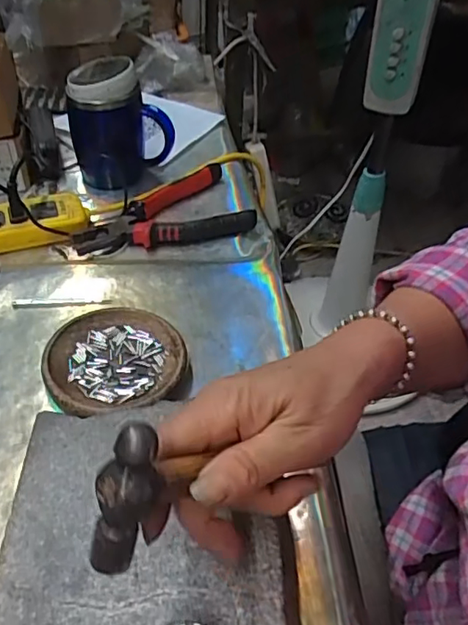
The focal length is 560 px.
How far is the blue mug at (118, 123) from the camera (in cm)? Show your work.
Edges: (120, 55), (120, 190)
Actual span ≈ 15.8 cm
Apparent span = 190 − 55 = 135 px
Distance = focal length × actual span / apparent span = 560 × 15.8 / 135 = 65.5 cm
